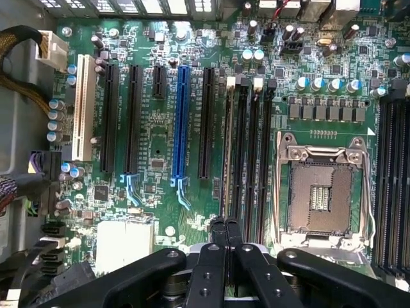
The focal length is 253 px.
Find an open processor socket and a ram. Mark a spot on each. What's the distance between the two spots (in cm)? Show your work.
Open processor socket: pixel (320, 192), depth: about 20.3 cm
Ram: pixel (226, 147), depth: about 19.9 cm
Gap in the image plane: about 8.4 cm
Depth gap = 20.3 - 19.9 = 0.4 cm
Total distance = sqrt(gap in the image plane^2 + depth gap^2) = sqrt(8.4^2 + 0.4^2) = 8.4 cm
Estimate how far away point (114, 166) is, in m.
0.214
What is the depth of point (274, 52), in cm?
20.7
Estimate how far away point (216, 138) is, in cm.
21.0
